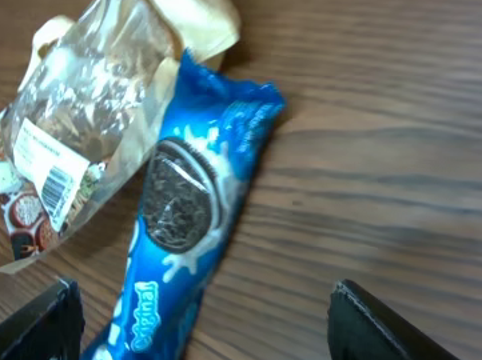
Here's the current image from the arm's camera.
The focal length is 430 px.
fingertip-to-blue pack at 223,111 displacement = 0.8 cm right, 0.8 cm up, 9.8 cm forward.
forward distance from the gripper tips along the tool axis to the barcode at 60,183 = 11.2 cm.
the barcode at 60,183 side relative to gripper (left/right) = Left.
